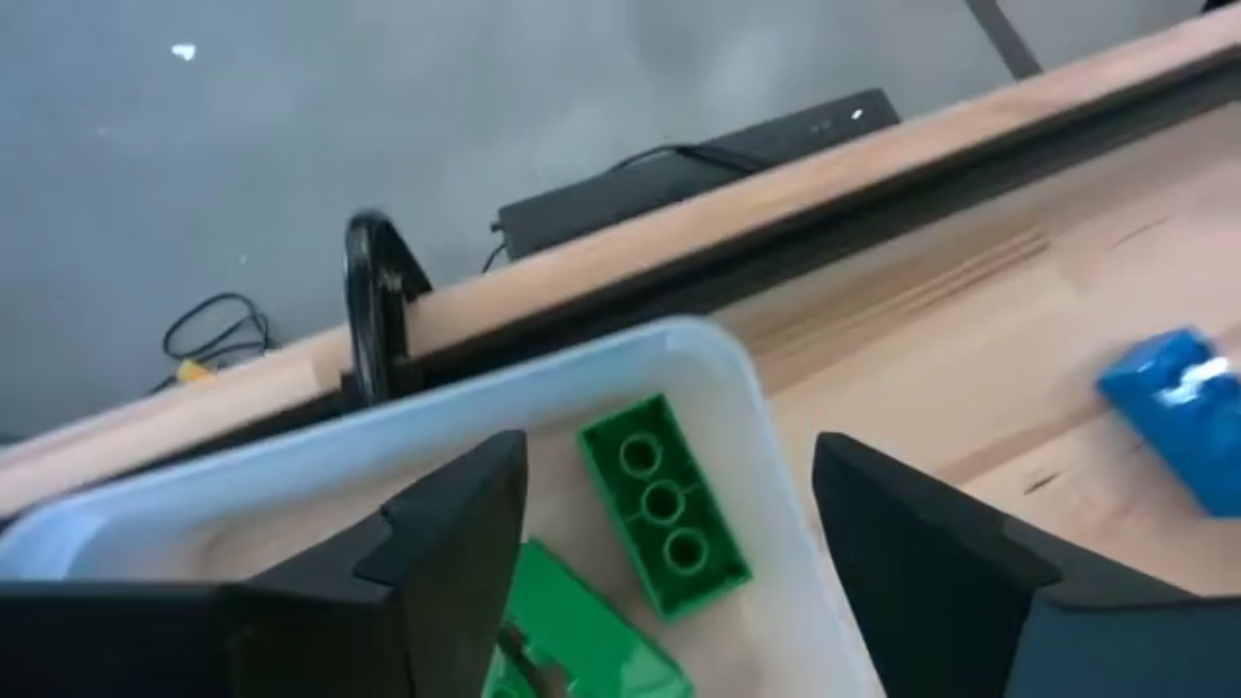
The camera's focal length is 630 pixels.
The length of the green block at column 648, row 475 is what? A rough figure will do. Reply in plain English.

It's about 65mm long.

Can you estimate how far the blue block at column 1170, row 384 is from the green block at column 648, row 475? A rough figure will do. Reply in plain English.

The distance is about 193mm.

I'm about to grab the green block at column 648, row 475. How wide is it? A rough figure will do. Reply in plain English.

My estimate is 31mm.

